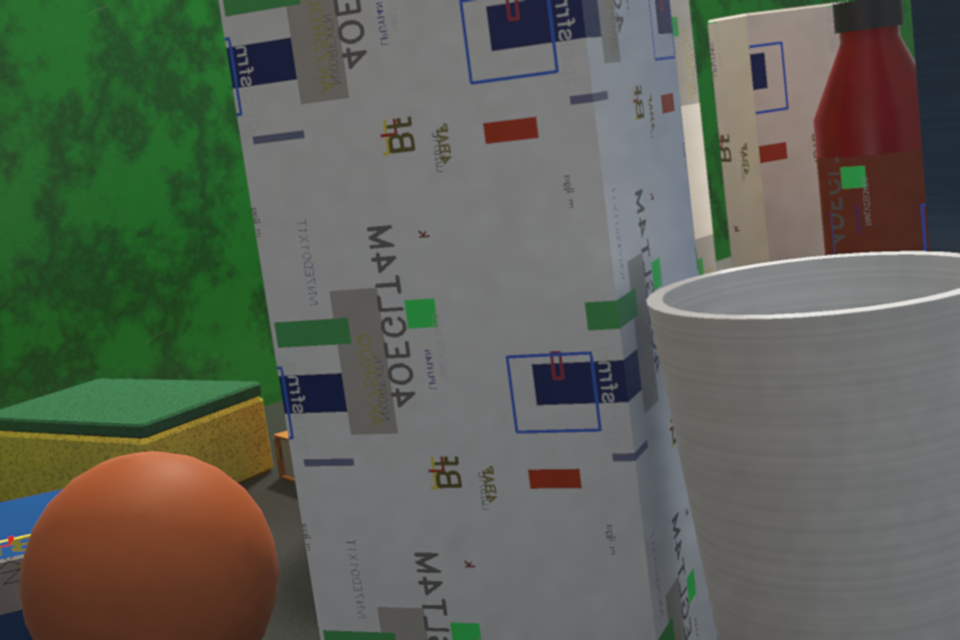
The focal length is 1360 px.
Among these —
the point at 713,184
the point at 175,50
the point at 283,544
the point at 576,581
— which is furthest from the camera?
the point at 713,184

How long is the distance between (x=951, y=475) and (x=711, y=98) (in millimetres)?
1351

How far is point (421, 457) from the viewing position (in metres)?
0.29

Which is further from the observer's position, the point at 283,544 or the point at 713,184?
the point at 713,184

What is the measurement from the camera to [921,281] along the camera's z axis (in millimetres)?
275

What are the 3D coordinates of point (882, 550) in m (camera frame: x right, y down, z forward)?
(0.070, 0.040, 0.236)

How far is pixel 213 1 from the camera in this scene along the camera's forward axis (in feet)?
3.47

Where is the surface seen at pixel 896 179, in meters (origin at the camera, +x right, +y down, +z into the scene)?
(0.182, -0.061, 0.594)

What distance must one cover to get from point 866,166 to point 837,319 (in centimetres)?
39.2

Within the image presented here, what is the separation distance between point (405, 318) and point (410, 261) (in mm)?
12

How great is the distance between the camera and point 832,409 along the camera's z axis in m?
0.23

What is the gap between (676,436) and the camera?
0.858 feet

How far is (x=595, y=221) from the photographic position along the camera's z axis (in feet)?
0.87

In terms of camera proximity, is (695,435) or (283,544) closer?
(695,435)

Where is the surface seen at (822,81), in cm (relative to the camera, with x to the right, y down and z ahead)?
(17.8, -12.4, 70.9)

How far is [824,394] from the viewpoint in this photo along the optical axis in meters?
0.23

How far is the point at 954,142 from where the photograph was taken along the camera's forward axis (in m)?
0.28

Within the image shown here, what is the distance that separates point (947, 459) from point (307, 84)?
14.6 centimetres

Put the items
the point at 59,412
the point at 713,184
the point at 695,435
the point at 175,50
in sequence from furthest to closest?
the point at 713,184
the point at 175,50
the point at 59,412
the point at 695,435

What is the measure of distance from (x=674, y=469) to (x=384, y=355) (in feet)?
0.23

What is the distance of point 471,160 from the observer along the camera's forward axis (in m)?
0.27

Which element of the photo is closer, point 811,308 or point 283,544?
point 811,308

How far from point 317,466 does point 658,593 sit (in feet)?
0.26
